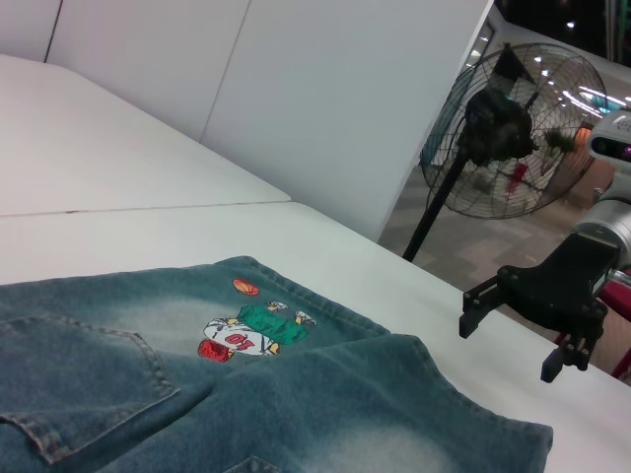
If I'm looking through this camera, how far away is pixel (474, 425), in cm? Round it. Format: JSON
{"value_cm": 50}

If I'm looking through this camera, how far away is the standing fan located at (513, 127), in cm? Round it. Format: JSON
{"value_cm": 174}

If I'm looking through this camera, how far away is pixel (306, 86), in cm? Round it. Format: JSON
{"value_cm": 106}

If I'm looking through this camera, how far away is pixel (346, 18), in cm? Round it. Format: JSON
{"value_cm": 102}

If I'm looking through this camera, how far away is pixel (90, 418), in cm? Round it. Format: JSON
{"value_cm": 32}

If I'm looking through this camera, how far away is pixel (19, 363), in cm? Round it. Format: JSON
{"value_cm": 36}

